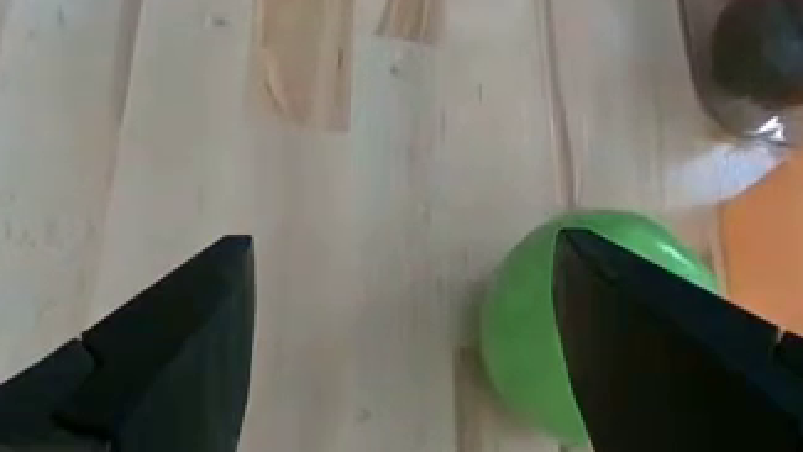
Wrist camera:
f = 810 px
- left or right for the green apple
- Right
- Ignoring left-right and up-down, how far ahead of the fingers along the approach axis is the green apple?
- 0.121 m
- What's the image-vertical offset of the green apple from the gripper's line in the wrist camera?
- 0.101 m down
